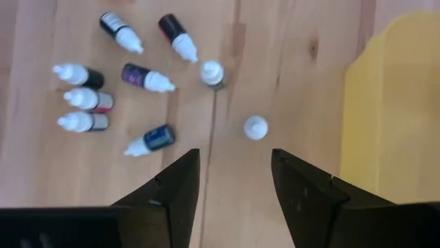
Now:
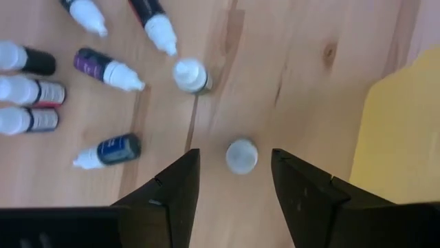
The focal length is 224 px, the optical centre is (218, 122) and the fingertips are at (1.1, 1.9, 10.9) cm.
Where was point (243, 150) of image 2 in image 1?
[257, 120]
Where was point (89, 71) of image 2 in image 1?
[133, 80]
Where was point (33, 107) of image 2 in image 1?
[94, 112]
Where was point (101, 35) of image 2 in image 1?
[139, 53]
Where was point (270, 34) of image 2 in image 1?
[267, 38]
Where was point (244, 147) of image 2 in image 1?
[257, 119]
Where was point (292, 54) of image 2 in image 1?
[285, 51]
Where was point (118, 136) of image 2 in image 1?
[158, 127]
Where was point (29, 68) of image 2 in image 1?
[88, 83]
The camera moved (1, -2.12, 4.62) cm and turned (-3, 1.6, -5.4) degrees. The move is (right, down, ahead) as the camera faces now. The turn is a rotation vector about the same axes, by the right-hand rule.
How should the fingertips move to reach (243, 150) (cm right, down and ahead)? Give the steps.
Same point in image 1: (257, 120)
Lens distortion: small
Without the rotation = (257, 120) rotated by (3, -1.6, 5.4) degrees = (251, 112)
Shift in y = 112 − 150 = -38 px
Pixels from centre = 112 − 122 = -10 px
Depth = (focal length × move down − pixels from centre × move ahead) / shift = (224 × (-2.12) − (-10) × 4.62) / (-38) = (-474.88 − (-46.2)) / (-38) = -428.68 / (-38) = 11.3 cm
Right of the camera = (x − centre x) × depth / focal length = (243 − 218) × 11.3 / 224 = 1.3 cm
Down from the camera = (y − centre y) × depth / focal length = (150 − 122) × 11.3 / 224 = 1.4 cm
From the fingertips = (right, down, depth) − fingertips = (1.3, 1.4, 11.3) − (1.1, 1.9, 10.9) = (0.2, -0.5, 0.4) cm
Between the fingers? maybe
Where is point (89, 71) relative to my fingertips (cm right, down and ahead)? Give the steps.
Same point in image 1: (133, 80)
Lens distortion: small
Without the rotation = (133, 80) rotated by (3, -1.6, 5.4) degrees = (130, 59)
Shift in x = 130 − 89 = 41 px
Pixels from centre = 130 − 218 = -88 px
Depth = (focal length × move right − pixels from centre × move ahead) / shift = (224 × 1 − (-88) × 4.62) / 41 = (224 − (-406.56)) / 41 = 630.56 / 41 = 15.4 cm
Right of the camera = (x − centre x) × depth / focal length = (89 − 218) × 15.4 / 224 = -8.9 cm
Down from the camera = (y − centre y) × depth / focal length = (71 − 122) × 15.4 / 224 = -3.5 cm
From the fingertips = (right, down, depth) − fingertips = (-8.9, -3.5, 15.4) − (1.1, 1.9, 10.9) = (-10.0, -5.4, 4.5) cm
Between the fingers? no
